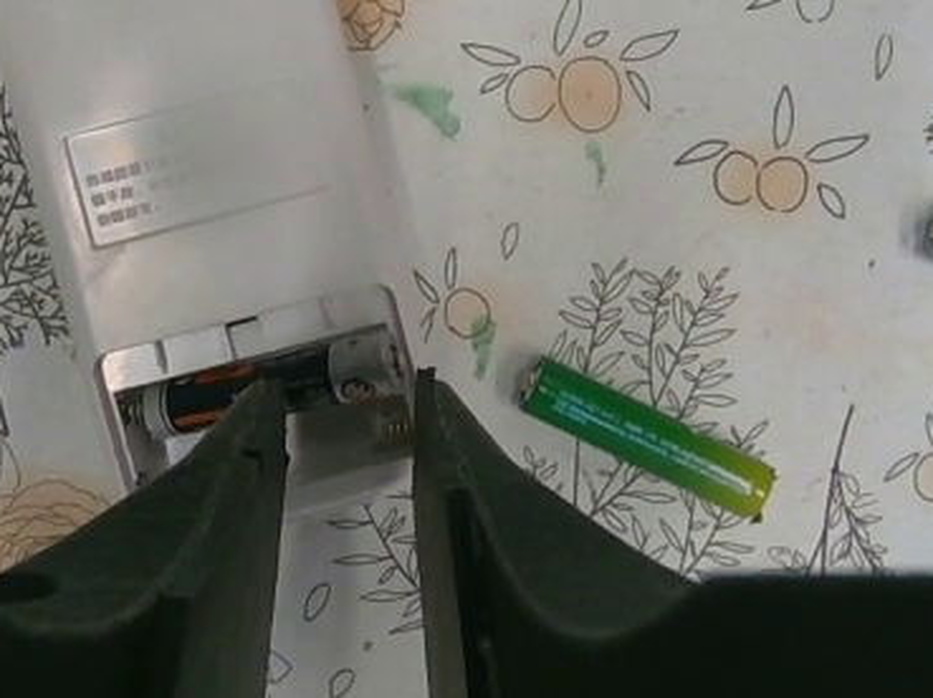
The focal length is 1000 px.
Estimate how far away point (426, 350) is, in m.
0.172
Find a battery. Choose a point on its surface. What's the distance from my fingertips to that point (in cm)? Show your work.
Where the fingertips would meet: pixel (348, 402), depth: about 14.9 cm
Battery: pixel (562, 395), depth: about 16.2 cm
Forward = object depth - fingertip depth = 16.2 - 14.9 = 1.3 cm
Right of the fingertips: about 3.5 cm
Down from the fingertips: about 0.1 cm
Total distance = sqrt(forward^2 + right^2 + down^2) = sqrt(1.3^2 + 3.5^2 + 0.1^2) = 3.7 cm
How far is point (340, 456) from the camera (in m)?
0.159
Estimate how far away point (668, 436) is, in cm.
16.3
